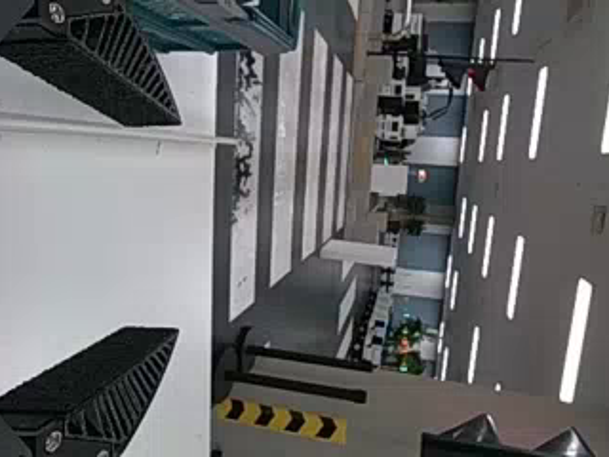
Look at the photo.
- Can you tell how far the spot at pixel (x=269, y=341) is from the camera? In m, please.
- 3.433 m
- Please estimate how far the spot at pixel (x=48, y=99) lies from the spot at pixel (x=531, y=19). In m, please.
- 7.981 m
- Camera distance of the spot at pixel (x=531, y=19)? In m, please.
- 6.478 m
